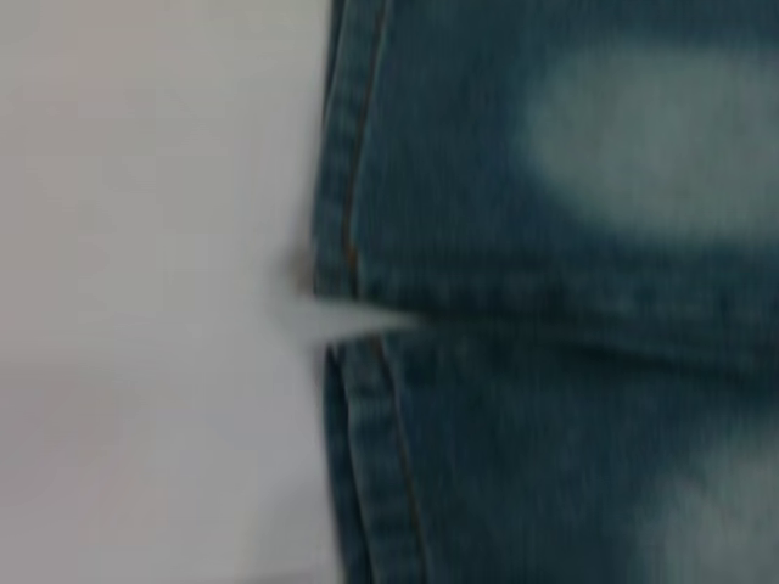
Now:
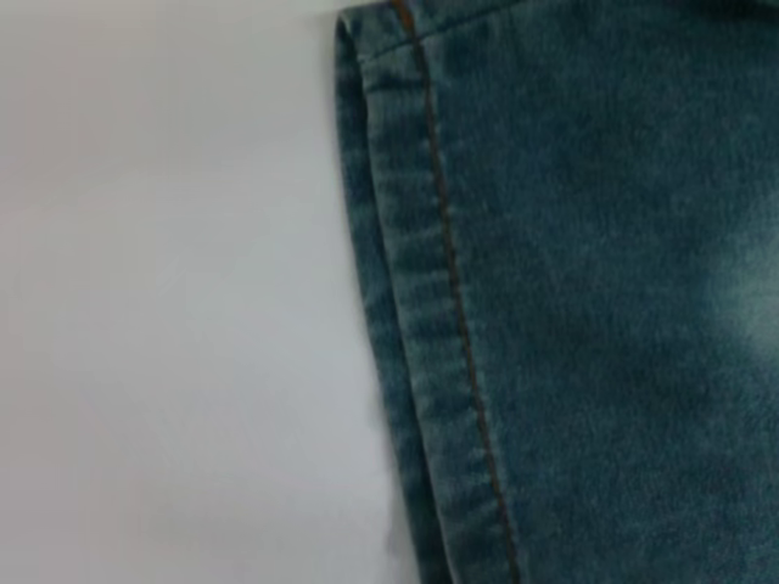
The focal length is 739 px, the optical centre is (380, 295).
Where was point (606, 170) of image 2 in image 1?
[529, 459]
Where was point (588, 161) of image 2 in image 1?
[515, 451]
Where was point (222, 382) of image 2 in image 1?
out of view
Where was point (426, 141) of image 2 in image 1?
[393, 431]
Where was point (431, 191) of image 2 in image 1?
[398, 471]
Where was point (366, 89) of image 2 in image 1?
[348, 396]
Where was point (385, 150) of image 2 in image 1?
[362, 441]
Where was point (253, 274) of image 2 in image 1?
[253, 544]
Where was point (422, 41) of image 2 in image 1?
[389, 366]
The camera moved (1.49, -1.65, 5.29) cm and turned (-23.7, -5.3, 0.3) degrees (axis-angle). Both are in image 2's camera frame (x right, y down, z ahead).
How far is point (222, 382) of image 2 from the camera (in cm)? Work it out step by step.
In image 1: out of view, so can't triangulate
Depth by eye: about 18.3 cm
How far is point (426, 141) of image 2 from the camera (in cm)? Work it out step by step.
In image 1: (393, 431)
Lens distortion: small
Without the rotation = (393, 431) rotated by (23.7, 5.3, -0.3) degrees = (463, 120)
Parallax in x = 463 - 426 = 37 px
Pixels from centre = 463 - 380 = 83 px
Depth = (focal length * move right - pixels from centre * move ahead) / parallax = (739 * 1.49 - 83 * 5.29) / 37 = (1101.11 - 439.07) / 37 = 662.04 / 37 = 17.9 cm
